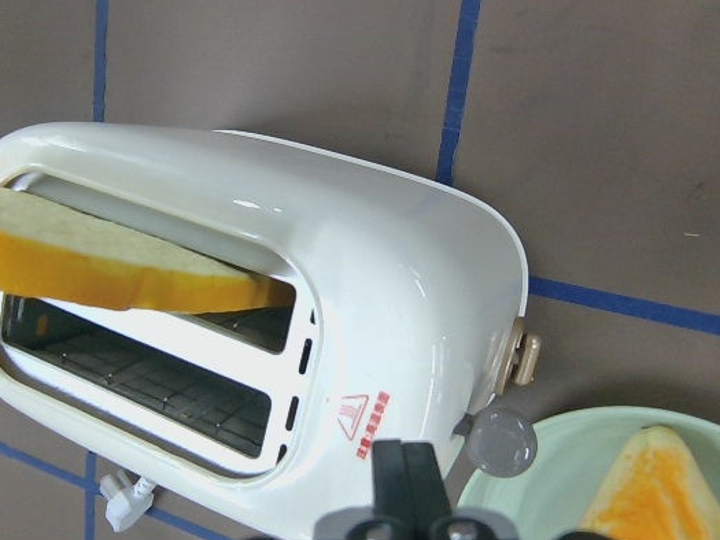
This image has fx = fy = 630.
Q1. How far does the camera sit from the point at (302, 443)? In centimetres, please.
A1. About 22.2 cm.

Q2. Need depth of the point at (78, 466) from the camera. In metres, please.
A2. It's 0.519 m away.

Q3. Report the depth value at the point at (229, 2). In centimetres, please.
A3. The camera is 37.8 cm from the point at (229, 2).

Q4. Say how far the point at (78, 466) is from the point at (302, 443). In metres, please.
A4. Approximately 0.376 m.

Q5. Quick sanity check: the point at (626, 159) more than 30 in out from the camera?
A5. no

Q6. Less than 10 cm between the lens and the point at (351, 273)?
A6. no

